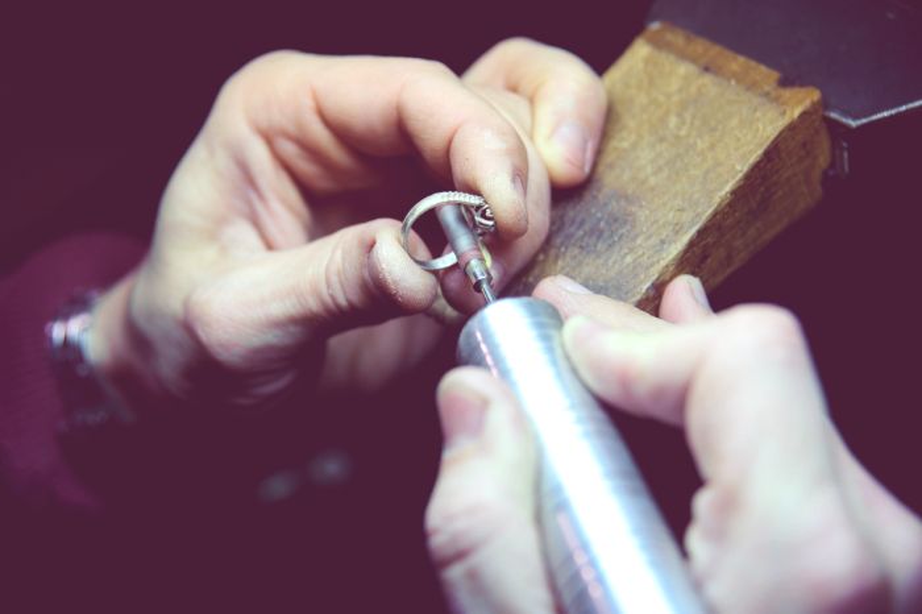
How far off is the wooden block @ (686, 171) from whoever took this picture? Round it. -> ~27 centimetres
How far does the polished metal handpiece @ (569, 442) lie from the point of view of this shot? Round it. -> ~21 centimetres
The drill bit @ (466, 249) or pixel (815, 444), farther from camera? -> the drill bit @ (466, 249)
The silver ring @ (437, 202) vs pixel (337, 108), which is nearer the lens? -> the silver ring @ (437, 202)
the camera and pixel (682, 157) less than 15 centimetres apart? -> no
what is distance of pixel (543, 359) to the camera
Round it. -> ~22 centimetres
